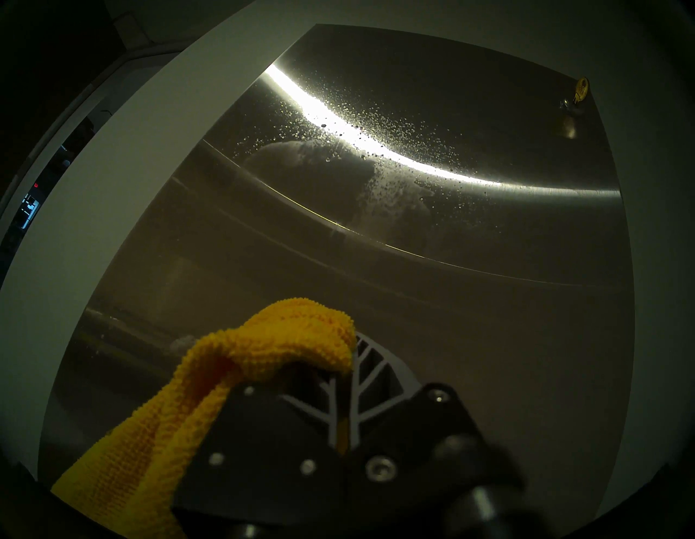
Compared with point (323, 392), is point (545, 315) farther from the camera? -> Yes.
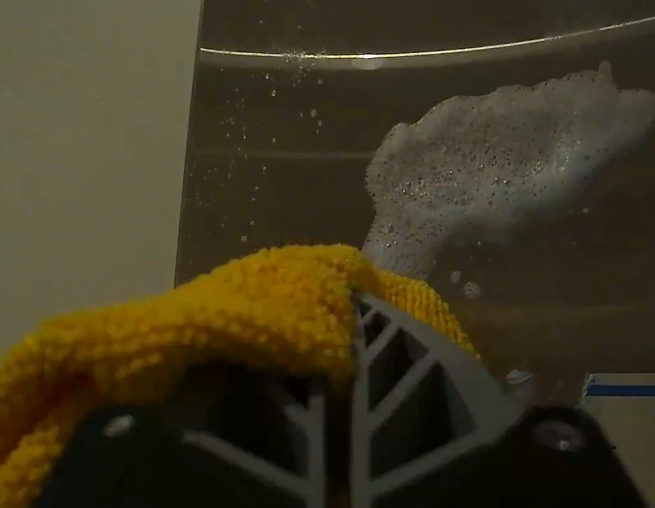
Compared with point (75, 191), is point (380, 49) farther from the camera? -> No.
